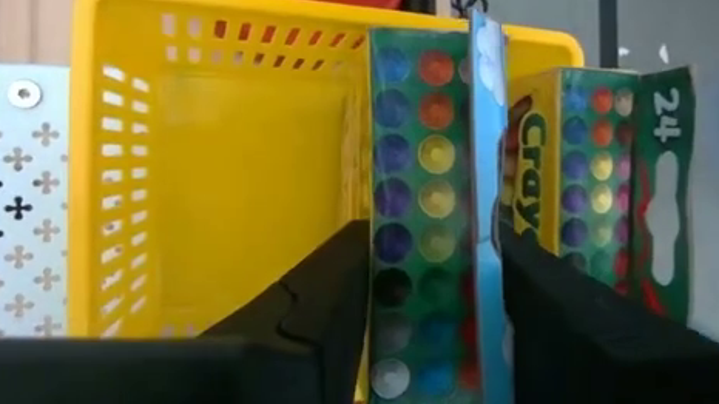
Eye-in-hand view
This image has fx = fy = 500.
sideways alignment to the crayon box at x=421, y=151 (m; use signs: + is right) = -0.004
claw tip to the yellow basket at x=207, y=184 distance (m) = 0.103
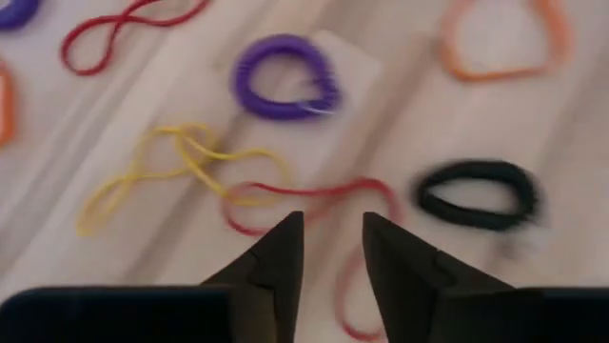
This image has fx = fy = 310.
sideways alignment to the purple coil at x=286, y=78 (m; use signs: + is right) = -0.021
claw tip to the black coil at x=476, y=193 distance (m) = 0.086
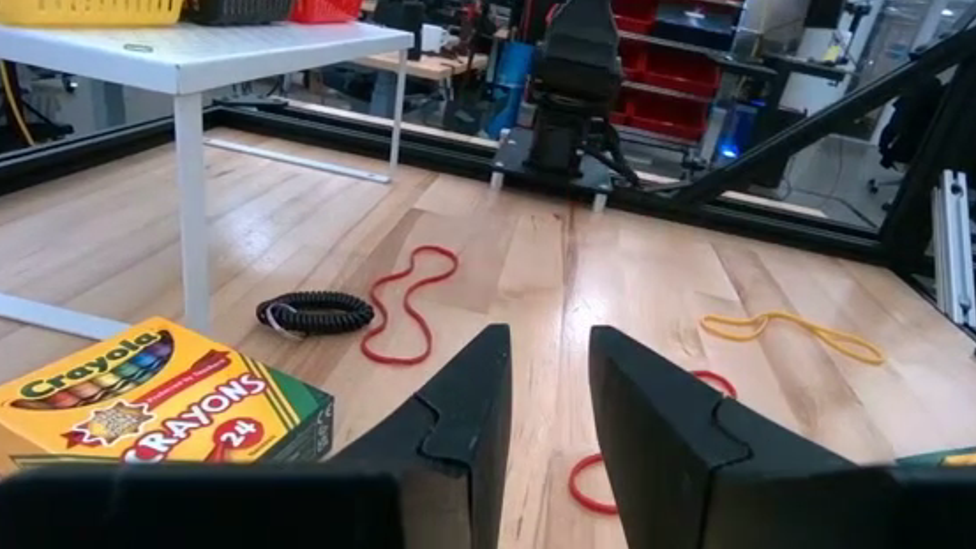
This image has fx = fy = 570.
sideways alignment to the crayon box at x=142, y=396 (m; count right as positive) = -0.140
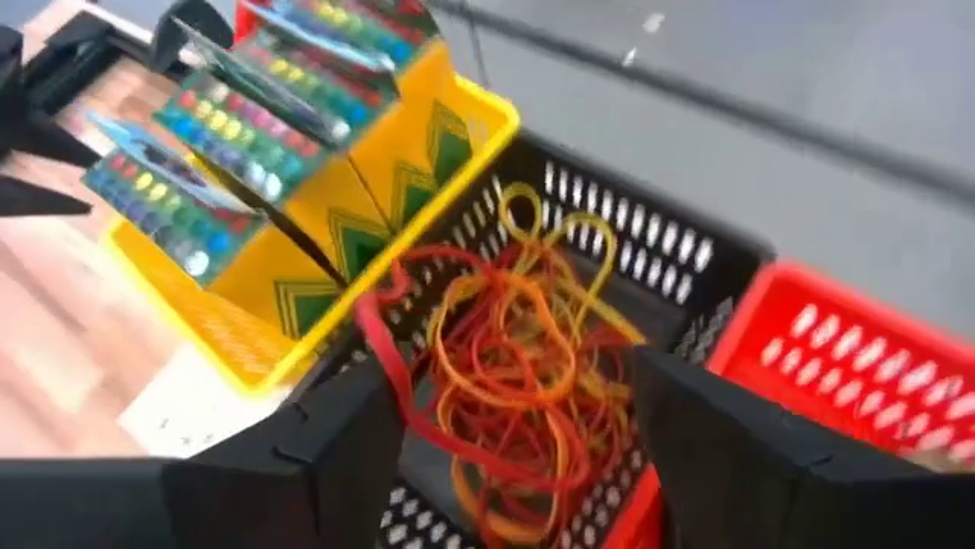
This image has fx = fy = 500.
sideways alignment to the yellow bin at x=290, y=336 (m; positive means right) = -0.079
